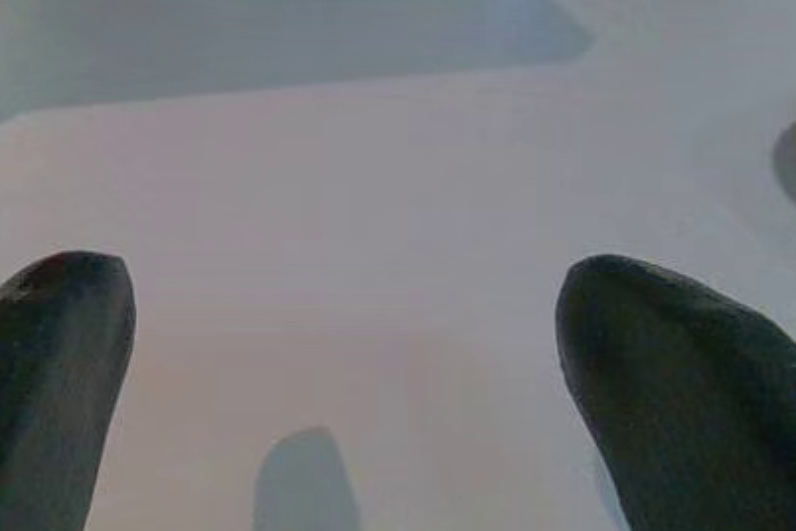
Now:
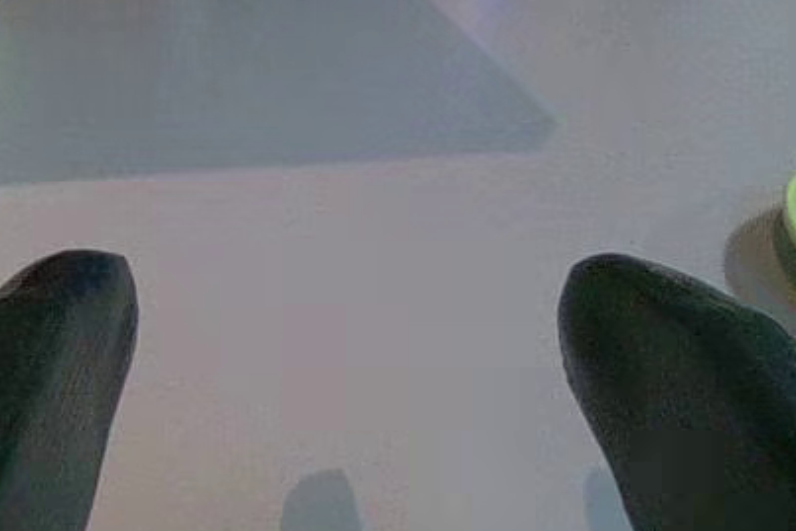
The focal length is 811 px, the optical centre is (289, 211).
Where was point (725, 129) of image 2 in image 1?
[781, 39]
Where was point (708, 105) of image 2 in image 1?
[761, 17]
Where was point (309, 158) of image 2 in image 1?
[337, 82]
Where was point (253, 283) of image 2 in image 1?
[279, 200]
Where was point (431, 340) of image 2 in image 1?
[464, 249]
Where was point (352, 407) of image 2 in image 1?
[381, 315]
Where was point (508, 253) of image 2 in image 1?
[546, 164]
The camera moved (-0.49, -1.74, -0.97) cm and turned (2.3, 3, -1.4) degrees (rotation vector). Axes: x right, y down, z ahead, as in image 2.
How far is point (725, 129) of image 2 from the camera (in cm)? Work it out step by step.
Same point in image 1: (781, 39)
Lens distortion: small
Corrected for the turn = (781, 39) rotated by (-2.3, -3, 1.4) degrees = (725, 88)
Shift in y = 88 - 129 = -41 px
Pixels from centre = 88 - 211 = -123 px
Depth = (focal length × move down - pixels from centre × move ahead) / shift = (811 × (-1.74) - (-123) × (-0.97)) / (-41) = (-1411.14 - 119.31) / (-41) = -1530.45 / (-41) = 37.3 cm
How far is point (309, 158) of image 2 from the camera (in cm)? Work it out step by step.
Same point in image 1: (337, 82)
Lens distortion: small
Corrected for the turn = (337, 82) rotated by (-2.3, -3, 1.4) degrees = (297, 116)
Shift in y = 116 - 158 = -42 px
Pixels from centre = 116 - 211 = -95 px
Depth = (focal length × move down - pixels from centre × move ahead) / shift = (811 × (-1.74) - (-95) × (-0.97)) / (-42) = (-1411.14 - 92.15) / (-42) = -1503.29 / (-42) = 35.8 cm
